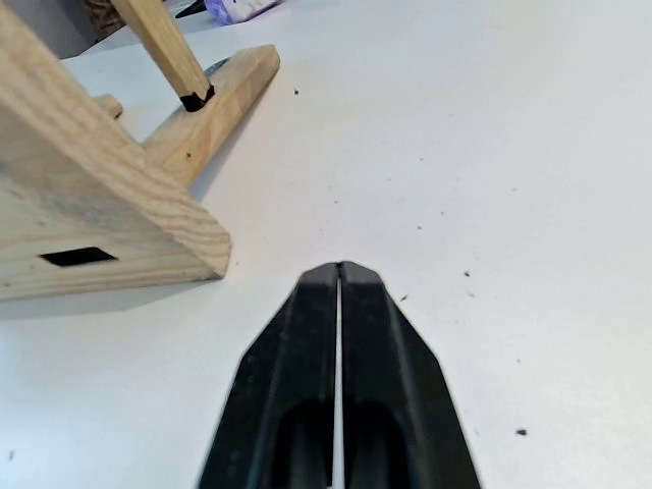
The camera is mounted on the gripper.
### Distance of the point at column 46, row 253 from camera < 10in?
yep

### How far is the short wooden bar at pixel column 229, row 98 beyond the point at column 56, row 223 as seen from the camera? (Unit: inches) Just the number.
4.0

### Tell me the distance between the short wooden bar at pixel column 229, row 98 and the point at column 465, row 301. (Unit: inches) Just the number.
8.3

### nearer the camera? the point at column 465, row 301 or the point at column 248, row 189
point at column 465, row 301

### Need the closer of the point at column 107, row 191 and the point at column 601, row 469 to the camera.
point at column 601, row 469

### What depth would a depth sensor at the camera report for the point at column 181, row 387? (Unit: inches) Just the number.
4.8

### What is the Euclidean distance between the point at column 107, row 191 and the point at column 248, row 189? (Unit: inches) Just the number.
3.6

